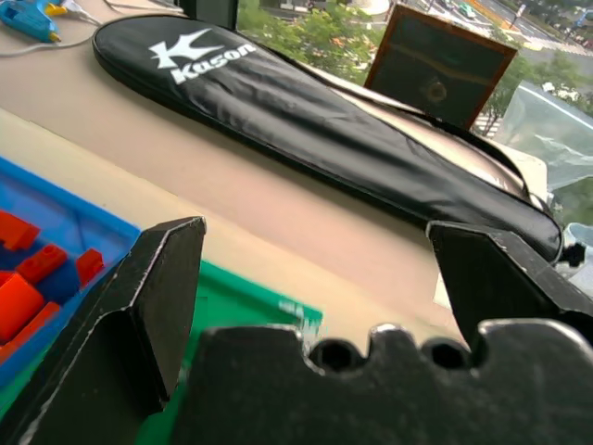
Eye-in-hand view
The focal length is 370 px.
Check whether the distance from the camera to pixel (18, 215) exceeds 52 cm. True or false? false
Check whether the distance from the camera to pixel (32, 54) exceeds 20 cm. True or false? true
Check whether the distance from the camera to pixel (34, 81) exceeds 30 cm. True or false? true
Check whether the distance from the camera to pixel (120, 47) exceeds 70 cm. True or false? false
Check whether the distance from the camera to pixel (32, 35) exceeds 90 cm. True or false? false
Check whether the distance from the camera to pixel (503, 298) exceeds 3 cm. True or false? true
